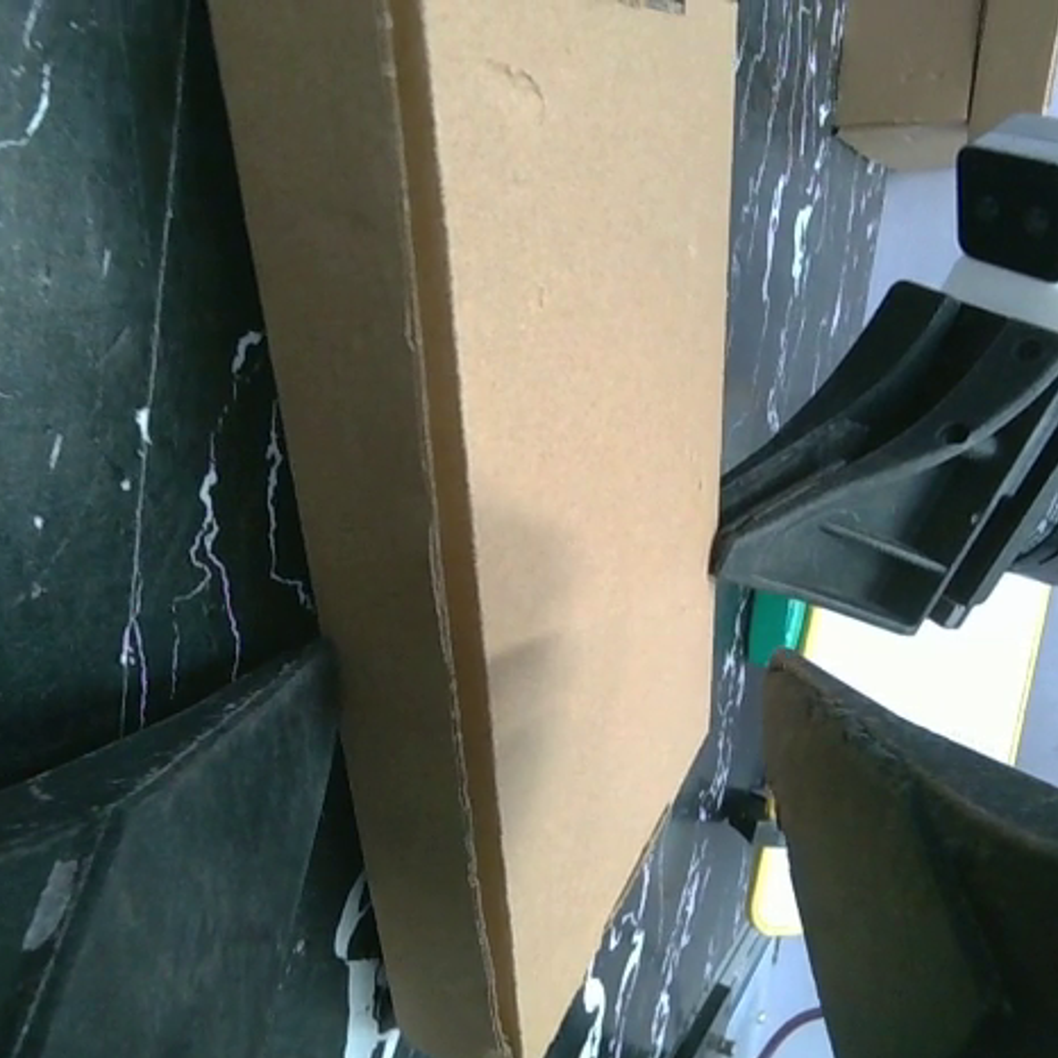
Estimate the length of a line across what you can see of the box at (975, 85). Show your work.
Real size ≈ 9.4 cm
Endpoints: (838, 85), (1052, 85)
Size in the image = 1052 − 838 = 214 px
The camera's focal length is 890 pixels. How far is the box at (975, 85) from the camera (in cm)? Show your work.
Depth = focal length × real size / size in the image = 890 × 9.4 / 214 = 39.1 cm
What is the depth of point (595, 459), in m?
0.161
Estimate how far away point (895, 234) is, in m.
0.663
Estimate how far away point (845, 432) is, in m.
0.278
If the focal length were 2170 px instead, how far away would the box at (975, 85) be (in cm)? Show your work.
Depth = focal length × real size / size in the image = 2170 × 9.4 / 214 = 95.3 cm
